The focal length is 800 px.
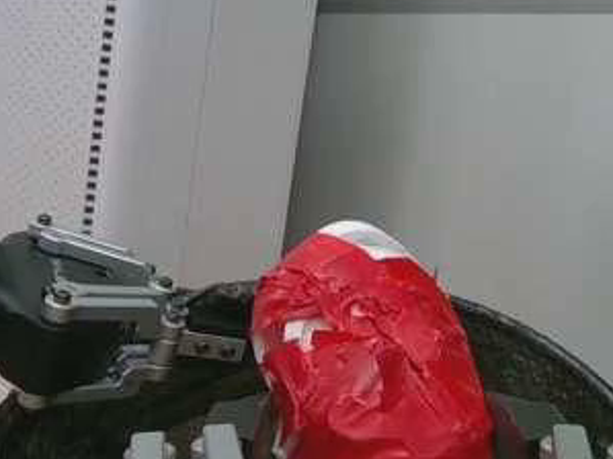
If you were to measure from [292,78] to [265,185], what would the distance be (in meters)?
0.143

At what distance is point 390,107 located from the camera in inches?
50.82

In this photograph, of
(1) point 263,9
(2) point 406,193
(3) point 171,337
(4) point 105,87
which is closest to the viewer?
(3) point 171,337

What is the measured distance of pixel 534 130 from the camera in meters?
1.090

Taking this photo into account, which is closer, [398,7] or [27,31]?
[27,31]

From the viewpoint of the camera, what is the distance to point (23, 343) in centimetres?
29.2

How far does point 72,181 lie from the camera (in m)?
0.936

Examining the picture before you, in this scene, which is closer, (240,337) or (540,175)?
(240,337)

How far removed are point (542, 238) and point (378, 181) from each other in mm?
320

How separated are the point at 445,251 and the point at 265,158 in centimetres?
33.0

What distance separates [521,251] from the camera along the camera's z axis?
1.106 m

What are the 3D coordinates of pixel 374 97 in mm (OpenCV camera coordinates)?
(111, -217, 1319)

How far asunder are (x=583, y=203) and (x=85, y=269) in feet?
2.756

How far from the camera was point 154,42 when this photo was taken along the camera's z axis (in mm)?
900

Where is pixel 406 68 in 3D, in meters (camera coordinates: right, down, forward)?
(0.159, -0.254, 1.265)

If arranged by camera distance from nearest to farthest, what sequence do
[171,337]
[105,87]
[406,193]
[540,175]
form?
1. [171,337]
2. [105,87]
3. [540,175]
4. [406,193]

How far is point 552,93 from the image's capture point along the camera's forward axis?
1071 mm

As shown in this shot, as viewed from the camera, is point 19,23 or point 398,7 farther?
point 398,7

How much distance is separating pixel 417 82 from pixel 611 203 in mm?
381

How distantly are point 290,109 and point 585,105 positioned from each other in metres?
0.386

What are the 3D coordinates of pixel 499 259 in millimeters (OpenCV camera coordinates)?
(274, 42, 1132)

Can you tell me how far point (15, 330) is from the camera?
0.290 m

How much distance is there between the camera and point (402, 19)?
1.273 m
